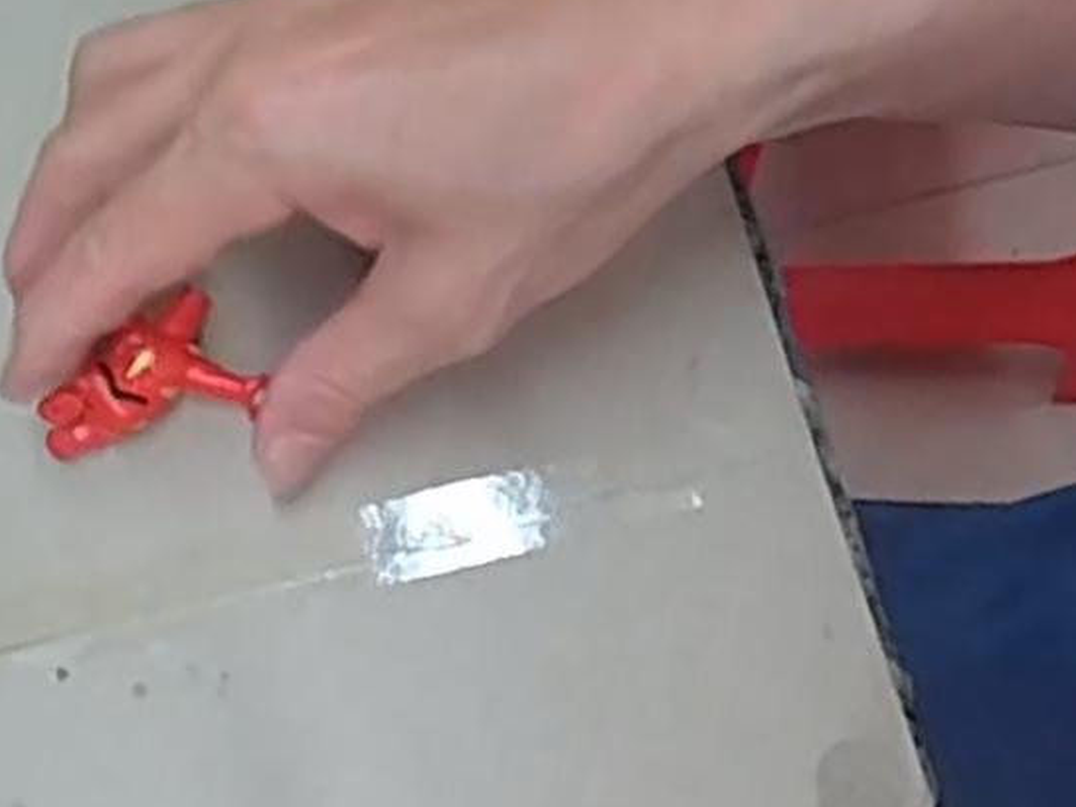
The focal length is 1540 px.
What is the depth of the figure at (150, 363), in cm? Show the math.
Edges: (42, 429), (263, 376)
Physical size ≈ 4.6 cm
Size in pixels = sqrt((263 - 42)^2 + (429 - 376)^2) = 227 px
Distance = focal length * physical size / size in pixels = 1540 * 4.6 / 227 = 31.2 cm
